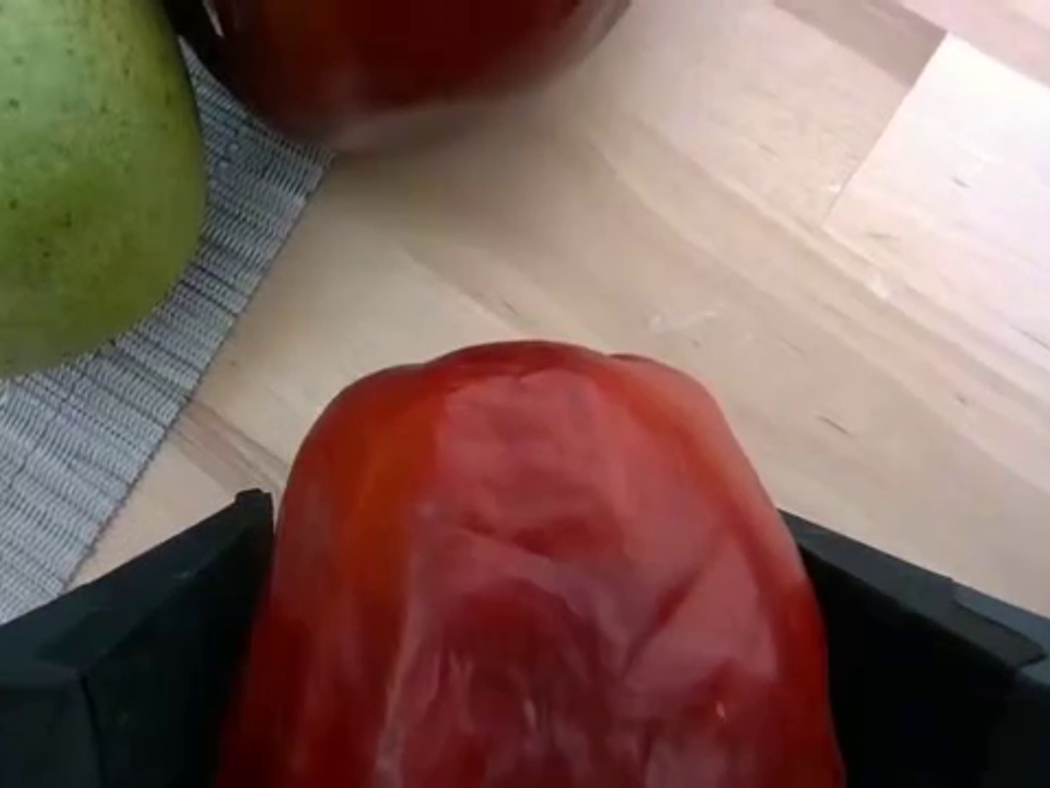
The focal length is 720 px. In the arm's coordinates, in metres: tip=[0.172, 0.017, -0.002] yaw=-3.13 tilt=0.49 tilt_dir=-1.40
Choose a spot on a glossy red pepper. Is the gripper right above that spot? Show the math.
Glossy red pepper: pixel (532, 572)
Where the gripper would land: (506, 515)
Gap right in the picture ≈ 0.002 m
Gap up in the picture ≈ -0.004 m
Picture right, in the arm's axes = (cos(yaw), sin(yaw)) = (cos(-3.13), sin(-3.13)) = (-1.000, -0.012)
Picture up, in the arm's axes = (-sin(yaw), cos(yaw)) = (0.012, -1.000)
Move = gap right × picture right + gap up × picture up = 0.002 × (-1.000, -0.012) + (-0.004) × (0.012, -1.000) = (-0.002, 0.004) m
Goal = tip + move = (0.172, 0.017) + (-0.002, 0.004) = (0.170, 0.021) m
Distance to move = √((-0.002)² + 0.004²) = 0.004 m
Lined up (within 0.02 m)? 0.004 < 0.02, so yes
